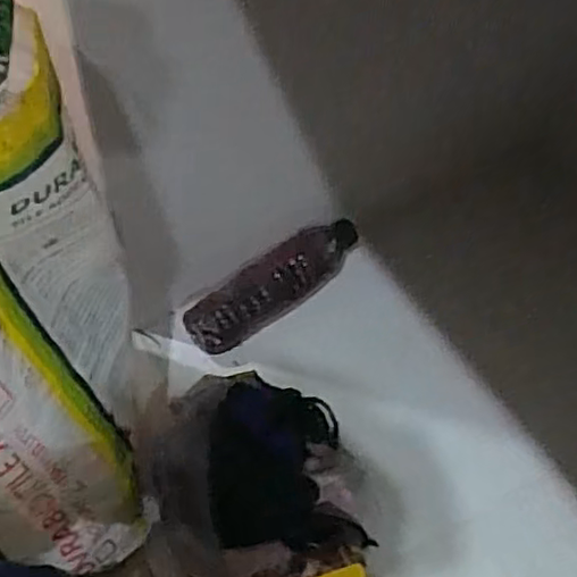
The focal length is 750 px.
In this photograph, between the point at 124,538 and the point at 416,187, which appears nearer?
the point at 124,538

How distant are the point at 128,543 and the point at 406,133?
492 mm

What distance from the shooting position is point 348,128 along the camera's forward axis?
2.524 ft

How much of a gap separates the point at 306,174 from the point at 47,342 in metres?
0.378

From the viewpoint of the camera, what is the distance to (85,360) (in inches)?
21.89

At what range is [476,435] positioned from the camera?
72.9cm

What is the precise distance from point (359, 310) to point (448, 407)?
0.145m

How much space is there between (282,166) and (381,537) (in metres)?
0.376

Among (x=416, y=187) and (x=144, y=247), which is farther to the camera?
(x=416, y=187)

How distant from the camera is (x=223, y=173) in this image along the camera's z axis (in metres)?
0.738

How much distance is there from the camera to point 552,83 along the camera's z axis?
77.5 centimetres

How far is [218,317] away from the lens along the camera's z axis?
0.750 meters

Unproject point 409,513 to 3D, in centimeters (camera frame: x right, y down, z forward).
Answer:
(11.1, 20.7, 68.1)

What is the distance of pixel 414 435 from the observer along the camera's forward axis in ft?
2.384

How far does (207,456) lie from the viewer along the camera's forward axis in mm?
648

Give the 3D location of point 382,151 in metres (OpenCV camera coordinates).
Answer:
(0.097, -0.142, 0.809)

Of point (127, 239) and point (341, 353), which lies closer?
point (127, 239)

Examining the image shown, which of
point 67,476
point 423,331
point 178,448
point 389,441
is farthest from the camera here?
point 423,331

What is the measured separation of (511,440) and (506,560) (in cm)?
12.2

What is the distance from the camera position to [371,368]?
77.1cm

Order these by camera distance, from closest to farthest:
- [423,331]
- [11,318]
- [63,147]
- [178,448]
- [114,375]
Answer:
[63,147], [11,318], [114,375], [178,448], [423,331]

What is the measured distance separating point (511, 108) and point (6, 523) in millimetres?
621

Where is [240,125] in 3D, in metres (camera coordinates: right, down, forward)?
(-0.045, -0.149, 0.697)
